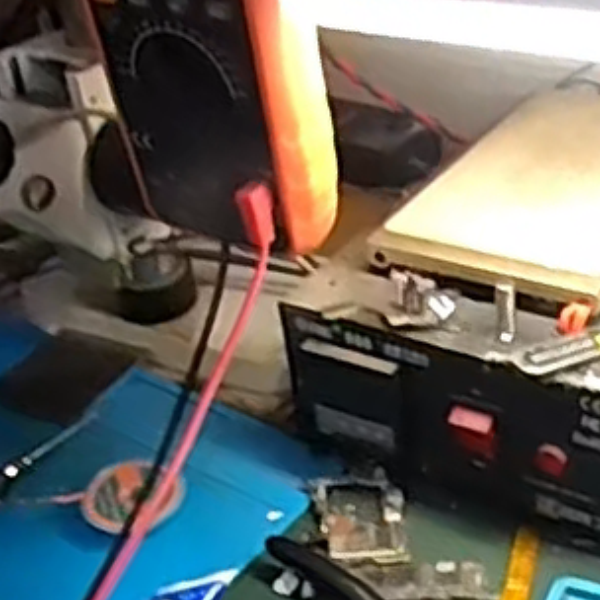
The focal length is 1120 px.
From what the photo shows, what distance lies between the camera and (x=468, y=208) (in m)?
0.524

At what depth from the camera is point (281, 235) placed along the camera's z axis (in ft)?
1.420

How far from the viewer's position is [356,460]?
21.02 inches

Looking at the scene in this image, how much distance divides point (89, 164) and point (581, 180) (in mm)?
235

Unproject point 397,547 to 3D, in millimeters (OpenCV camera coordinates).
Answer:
(42, 106, 484)

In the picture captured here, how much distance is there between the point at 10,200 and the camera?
0.505 meters

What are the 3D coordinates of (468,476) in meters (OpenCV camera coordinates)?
(0.074, 0.077, 0.490)

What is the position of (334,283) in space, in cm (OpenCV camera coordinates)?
(1.6, -0.8, 51.4)

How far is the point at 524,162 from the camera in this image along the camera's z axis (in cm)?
54.4

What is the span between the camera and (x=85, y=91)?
0.522 m

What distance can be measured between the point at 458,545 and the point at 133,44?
0.810 feet

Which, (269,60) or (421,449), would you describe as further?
(421,449)

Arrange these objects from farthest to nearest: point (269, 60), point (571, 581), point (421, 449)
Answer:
point (421, 449), point (571, 581), point (269, 60)

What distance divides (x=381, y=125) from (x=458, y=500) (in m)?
0.287

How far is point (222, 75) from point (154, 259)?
22.6 centimetres

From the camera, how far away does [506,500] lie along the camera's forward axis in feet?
1.599

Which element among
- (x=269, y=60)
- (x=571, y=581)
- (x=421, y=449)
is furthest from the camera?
(x=421, y=449)

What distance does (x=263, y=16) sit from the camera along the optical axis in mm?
381

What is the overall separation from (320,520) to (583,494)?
0.118 m

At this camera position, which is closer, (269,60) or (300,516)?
(269,60)

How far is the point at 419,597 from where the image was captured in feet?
1.514

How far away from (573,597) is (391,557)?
0.079 meters
